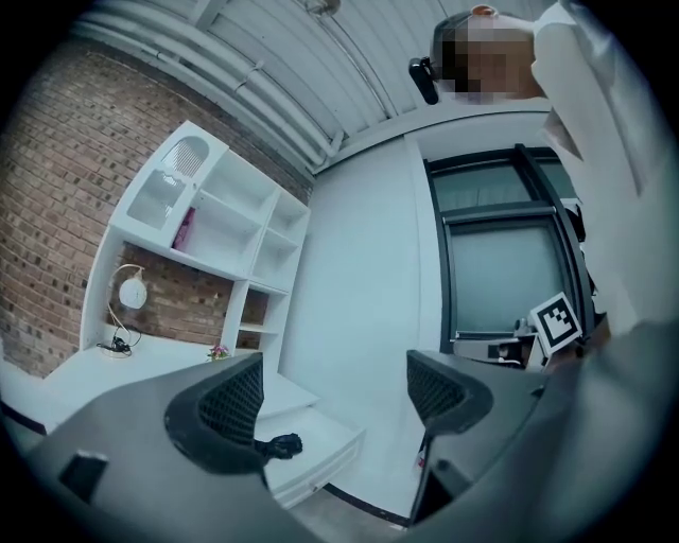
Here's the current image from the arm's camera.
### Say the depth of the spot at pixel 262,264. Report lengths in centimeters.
110.9 centimeters

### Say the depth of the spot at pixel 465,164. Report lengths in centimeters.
107.3 centimeters

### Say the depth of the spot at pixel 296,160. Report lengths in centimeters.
145.6 centimeters

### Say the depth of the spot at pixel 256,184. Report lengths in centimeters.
93.1 centimeters

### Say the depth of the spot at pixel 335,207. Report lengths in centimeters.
132.9 centimeters

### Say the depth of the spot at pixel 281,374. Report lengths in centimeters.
107.0 centimeters

